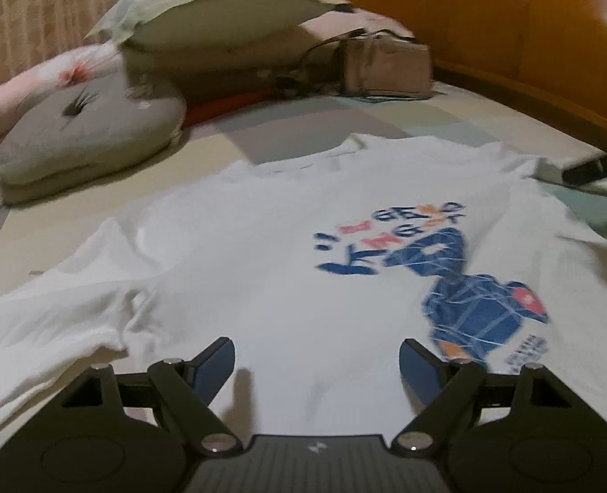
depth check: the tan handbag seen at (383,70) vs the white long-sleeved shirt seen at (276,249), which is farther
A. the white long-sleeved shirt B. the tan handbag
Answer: B. the tan handbag
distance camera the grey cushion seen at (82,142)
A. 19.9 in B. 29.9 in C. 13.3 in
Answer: C. 13.3 in
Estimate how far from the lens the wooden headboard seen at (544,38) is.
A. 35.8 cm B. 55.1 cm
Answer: B. 55.1 cm
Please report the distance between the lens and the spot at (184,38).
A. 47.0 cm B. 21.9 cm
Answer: A. 47.0 cm
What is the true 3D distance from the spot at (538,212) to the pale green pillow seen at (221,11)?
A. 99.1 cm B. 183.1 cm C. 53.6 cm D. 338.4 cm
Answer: C. 53.6 cm
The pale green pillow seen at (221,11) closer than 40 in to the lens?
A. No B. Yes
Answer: B. Yes
